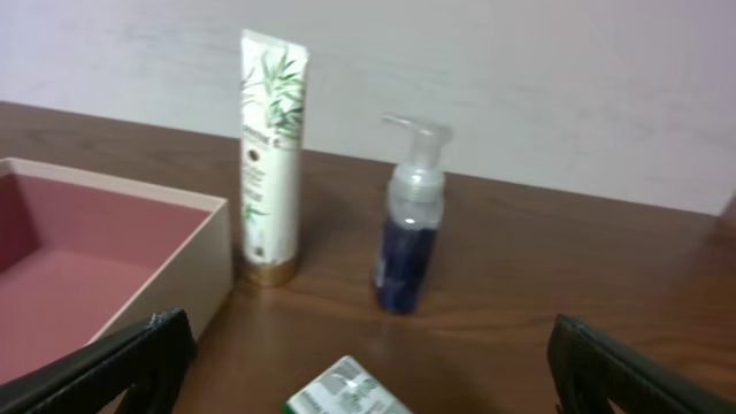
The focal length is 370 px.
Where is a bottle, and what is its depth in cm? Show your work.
Position in the image: (415, 202)
Opposite edges: (387, 213), (442, 216)
Apparent span = √((442 - 387)² + (216 - 213)²) = 55 px
Actual span ≈ 4.4 cm
Depth = focal length × actual span / apparent span = 370 × 4.4 / 55 = 29.6 cm
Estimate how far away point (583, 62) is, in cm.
50.6
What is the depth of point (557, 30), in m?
0.489
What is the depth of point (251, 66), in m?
0.274
